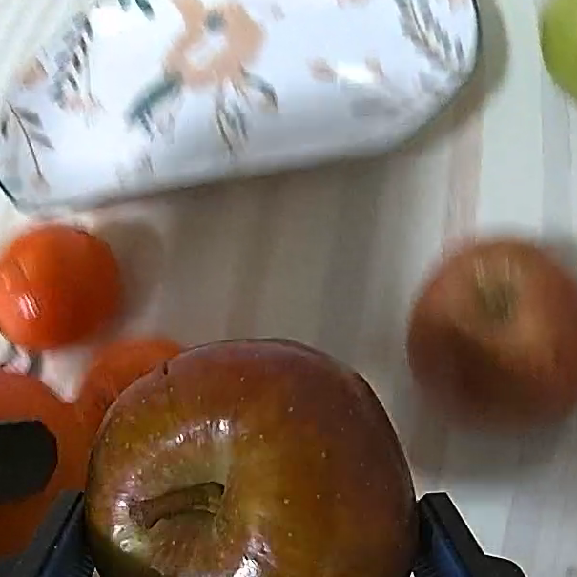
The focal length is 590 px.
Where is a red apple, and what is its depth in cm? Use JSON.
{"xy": [247, 474], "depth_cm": 9.1}
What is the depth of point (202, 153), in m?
0.278
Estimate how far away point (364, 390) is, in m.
0.104
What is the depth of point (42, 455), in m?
0.157
